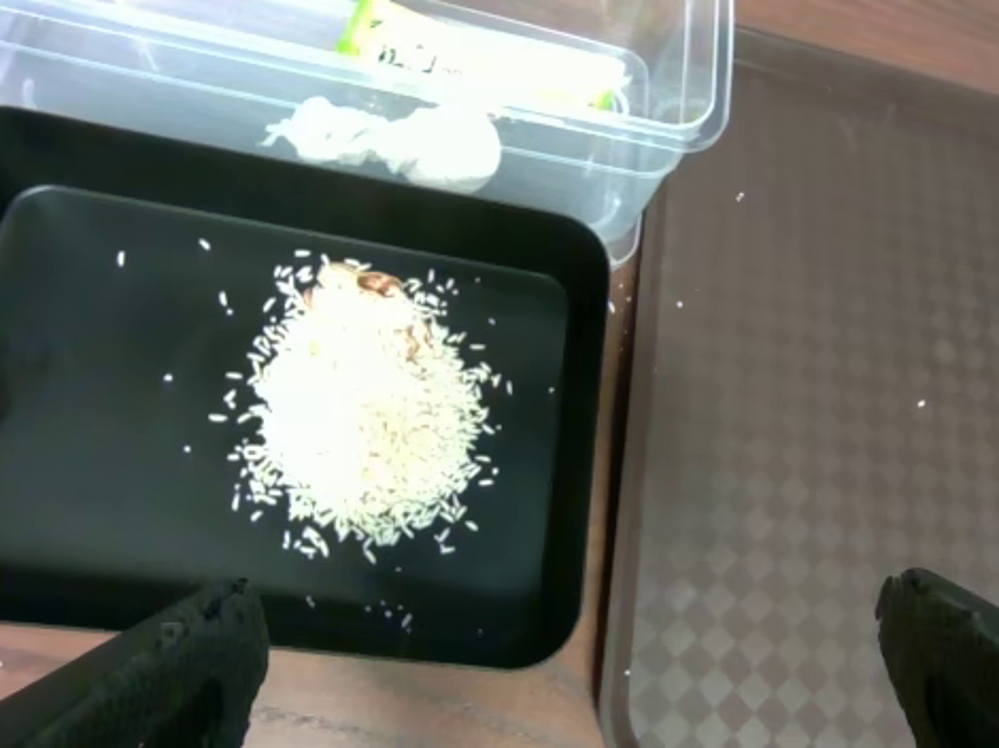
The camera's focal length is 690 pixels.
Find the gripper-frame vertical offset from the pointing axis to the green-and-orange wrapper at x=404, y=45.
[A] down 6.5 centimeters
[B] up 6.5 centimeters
B

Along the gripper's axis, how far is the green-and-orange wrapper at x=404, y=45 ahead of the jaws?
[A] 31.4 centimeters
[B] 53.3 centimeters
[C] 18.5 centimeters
A

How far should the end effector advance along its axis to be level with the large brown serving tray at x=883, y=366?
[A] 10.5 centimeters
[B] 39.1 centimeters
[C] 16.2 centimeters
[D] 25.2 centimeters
D

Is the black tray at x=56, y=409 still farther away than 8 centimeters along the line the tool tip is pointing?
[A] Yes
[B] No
A

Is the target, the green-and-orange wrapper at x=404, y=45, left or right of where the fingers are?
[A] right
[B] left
B

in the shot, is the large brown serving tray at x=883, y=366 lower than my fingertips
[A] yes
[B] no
B

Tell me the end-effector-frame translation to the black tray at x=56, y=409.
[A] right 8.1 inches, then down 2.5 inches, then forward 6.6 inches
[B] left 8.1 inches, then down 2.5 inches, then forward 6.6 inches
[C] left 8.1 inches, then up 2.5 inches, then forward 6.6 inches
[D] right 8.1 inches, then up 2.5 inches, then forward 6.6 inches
B

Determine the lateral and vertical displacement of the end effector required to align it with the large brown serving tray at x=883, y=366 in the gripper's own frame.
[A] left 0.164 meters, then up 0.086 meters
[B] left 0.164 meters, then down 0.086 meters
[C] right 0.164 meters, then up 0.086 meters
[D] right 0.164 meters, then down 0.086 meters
D

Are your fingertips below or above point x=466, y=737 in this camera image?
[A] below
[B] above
B

